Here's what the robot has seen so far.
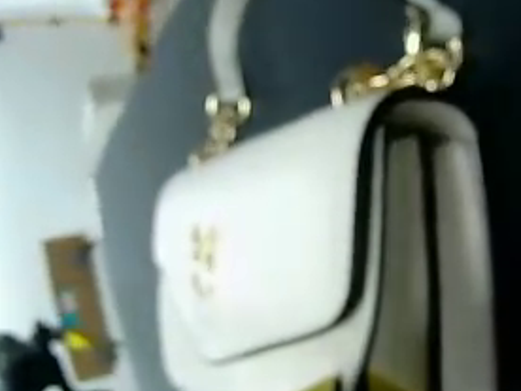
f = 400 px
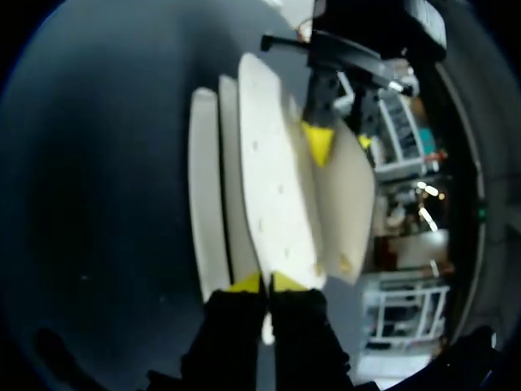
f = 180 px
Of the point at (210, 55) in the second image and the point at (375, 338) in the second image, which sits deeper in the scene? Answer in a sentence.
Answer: Of the pair the point at (210, 55) in the second image and the point at (375, 338) in the second image, the one farther out is the point at (375, 338) in the second image.
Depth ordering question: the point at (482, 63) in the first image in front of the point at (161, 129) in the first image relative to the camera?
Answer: yes
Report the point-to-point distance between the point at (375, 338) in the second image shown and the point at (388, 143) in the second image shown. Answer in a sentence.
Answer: The distance separating the point at (375, 338) in the second image shown and the point at (388, 143) in the second image shown is roughly 3.697 meters.
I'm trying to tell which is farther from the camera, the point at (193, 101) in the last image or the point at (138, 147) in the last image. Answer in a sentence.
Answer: In terms of distance to the camera, between the point at (193, 101) in the last image and the point at (138, 147) in the last image the larger belongs to the point at (193, 101) in the last image.
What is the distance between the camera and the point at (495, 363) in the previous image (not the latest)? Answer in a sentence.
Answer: The camera sees the point at (495, 363) in the previous image (not the latest) at a depth of 0.103 meters.
